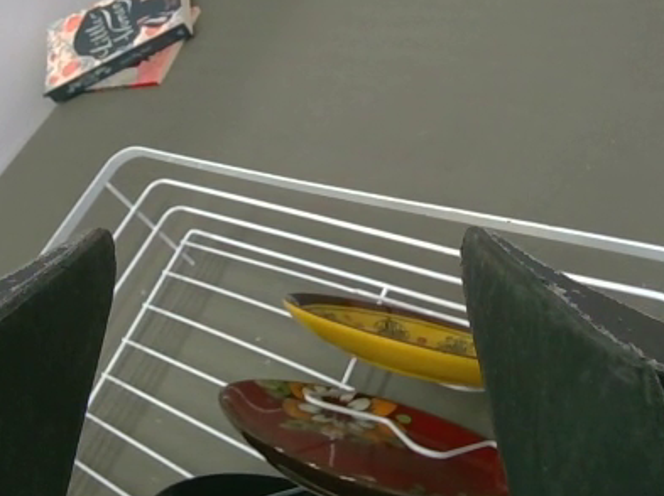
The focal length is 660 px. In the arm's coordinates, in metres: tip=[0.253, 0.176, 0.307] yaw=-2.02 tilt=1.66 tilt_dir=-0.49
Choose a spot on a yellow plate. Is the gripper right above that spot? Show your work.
Yellow plate: at (365, 339)
Where the gripper would land: (464, 494)
Offset right in the picture ≈ -0.029 m
Offset up in the picture ≈ 0.063 m
Picture right, in the arm's axes = (cos(yaw), sin(yaw)) = (cos(-2.02), sin(-2.02)) = (-0.434, -0.901)
Picture up, in the arm's axes = (-sin(yaw), cos(yaw)) = (0.901, -0.434)
Move = offset right × picture right + offset up × picture up = -0.029 × (-0.434, -0.901) + 0.063 × (0.901, -0.434) = (0.069, -0.001) m
Target = tip + move = (0.253, 0.176) + (0.069, -0.001) = (0.322, 0.175) m
Distance to move = √(0.069² + (-0.001)²) = 0.069 m
Lined up (within 0.02 m)? 0.069 ≥ 0.02, so no
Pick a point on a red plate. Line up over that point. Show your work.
Red plate: at (350, 459)
Where the gripper would land: (464, 494)
Offset right in the picture ≈ -0.044 m
Offset up in the picture ≈ 0.017 m
Picture right, in the arm's axes = (cos(yaw), sin(yaw)) = (cos(-2.02), sin(-2.02)) = (-0.434, -0.901)
Picture up, in the arm's axes = (-sin(yaw), cos(yaw)) = (0.901, -0.434)
Move = offset right × picture right + offset up × picture up = -0.044 × (-0.434, -0.901) + 0.017 × (0.901, -0.434) = (0.034, 0.032) m
Target = tip + move = (0.253, 0.176) + (0.034, 0.032) = (0.287, 0.208) m
Distance to move = √(0.034² + 0.032²) = 0.047 m
Lined up to begin with (within 0.02 m)? 0.047 ≥ 0.02, so no
